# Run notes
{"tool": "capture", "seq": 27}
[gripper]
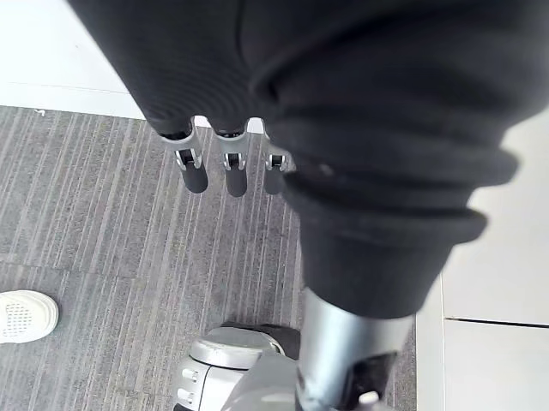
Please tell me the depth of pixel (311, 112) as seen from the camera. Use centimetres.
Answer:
6.5 centimetres
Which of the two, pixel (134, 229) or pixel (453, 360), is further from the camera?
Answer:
pixel (134, 229)
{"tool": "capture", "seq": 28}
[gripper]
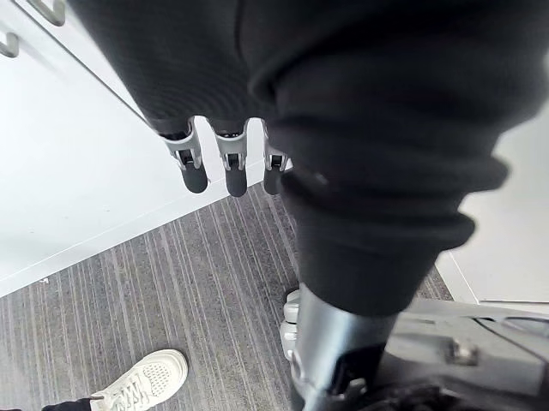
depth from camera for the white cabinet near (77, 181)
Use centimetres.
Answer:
42.6 centimetres
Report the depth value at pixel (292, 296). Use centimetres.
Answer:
58.0 centimetres
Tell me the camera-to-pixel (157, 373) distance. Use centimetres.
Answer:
57.6 centimetres
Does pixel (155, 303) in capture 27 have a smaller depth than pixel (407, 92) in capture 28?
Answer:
no
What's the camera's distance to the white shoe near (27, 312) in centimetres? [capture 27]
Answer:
54.4 centimetres
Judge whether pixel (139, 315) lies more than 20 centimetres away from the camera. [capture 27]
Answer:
yes
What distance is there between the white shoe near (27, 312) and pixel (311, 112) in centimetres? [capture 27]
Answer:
77.0 centimetres
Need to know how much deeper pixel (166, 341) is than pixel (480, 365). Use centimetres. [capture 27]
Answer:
17.3 centimetres
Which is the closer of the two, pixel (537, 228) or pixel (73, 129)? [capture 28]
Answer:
pixel (537, 228)
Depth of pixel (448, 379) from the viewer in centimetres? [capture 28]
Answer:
10.1 centimetres
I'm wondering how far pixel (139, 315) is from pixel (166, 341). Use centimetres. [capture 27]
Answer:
8.2 centimetres
